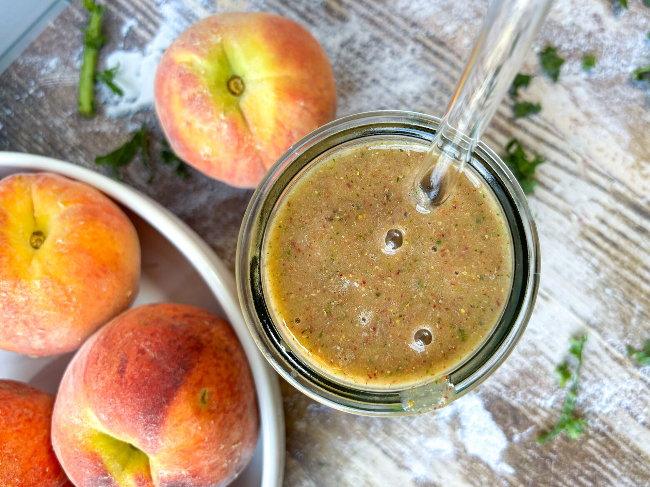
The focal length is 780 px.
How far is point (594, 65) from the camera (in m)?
0.31
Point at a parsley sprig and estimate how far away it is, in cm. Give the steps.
Position in the image: (569, 402)
Opposite edges: (564, 431), (577, 338)
Apparent span = √((577 − 564)² + (431 − 338)²) = 94 px
Actual span ≈ 3.7 cm
Depth = focal length × actual span ÷ apparent span = 780 × 3.7 ÷ 94 = 30.7 cm
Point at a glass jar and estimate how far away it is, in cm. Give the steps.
Position in the image: (431, 386)
Opposite edges: (264, 176), (501, 363)
Apparent span = √((501 − 264)² + (363 − 176)²) = 302 px
Actual span ≈ 10.1 cm
Depth = focal length × actual span ÷ apparent span = 780 × 10.1 ÷ 302 = 26.1 cm
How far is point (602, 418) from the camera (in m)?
0.31
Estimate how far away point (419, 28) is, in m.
0.31
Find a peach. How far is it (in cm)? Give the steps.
Position in the image: (242, 93)
Opposite edges: (166, 134), (323, 50)
Apparent span = √((323 − 166)² + (134 − 50)²) = 178 px
Actual span ≈ 6.4 cm
Depth = focal length × actual span ÷ apparent span = 780 × 6.4 ÷ 178 = 28.0 cm
